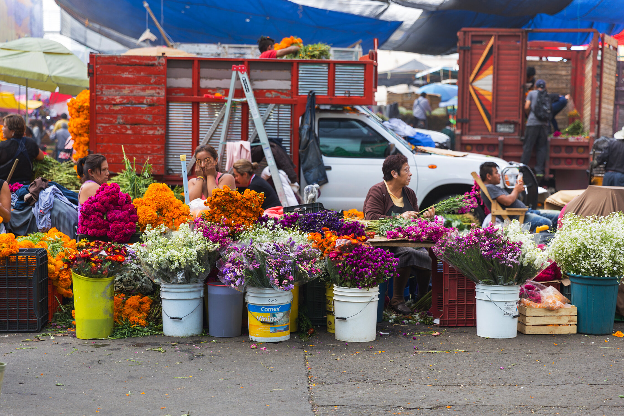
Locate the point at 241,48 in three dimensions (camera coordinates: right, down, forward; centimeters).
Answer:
(-158, -356, 1295)

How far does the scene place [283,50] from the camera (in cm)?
872

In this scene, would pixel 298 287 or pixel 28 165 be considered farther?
pixel 28 165

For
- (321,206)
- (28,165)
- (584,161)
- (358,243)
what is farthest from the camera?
(584,161)

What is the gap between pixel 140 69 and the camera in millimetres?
8336

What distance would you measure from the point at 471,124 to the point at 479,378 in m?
8.77

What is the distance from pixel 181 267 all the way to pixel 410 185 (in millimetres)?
4666

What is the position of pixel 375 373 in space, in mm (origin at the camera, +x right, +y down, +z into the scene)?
(450, 1179, 4109)

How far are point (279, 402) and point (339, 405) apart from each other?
0.36 m

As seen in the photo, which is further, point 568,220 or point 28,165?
point 28,165

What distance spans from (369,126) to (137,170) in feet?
11.4

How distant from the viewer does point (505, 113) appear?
468 inches

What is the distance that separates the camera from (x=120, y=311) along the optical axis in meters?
5.29

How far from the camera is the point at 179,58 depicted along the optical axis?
841 centimetres

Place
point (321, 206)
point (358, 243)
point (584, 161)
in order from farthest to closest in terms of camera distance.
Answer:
point (584, 161) > point (321, 206) > point (358, 243)

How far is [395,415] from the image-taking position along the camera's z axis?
3357 millimetres

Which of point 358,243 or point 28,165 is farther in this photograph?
point 28,165

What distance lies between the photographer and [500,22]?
15.2 metres

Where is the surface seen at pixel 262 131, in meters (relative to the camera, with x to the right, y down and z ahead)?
(-0.71, -1.09, 8.26)

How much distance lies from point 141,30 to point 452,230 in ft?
47.7

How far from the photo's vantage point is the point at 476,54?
11836mm

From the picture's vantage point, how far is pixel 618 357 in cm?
448

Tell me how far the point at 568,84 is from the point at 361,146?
7.40 meters
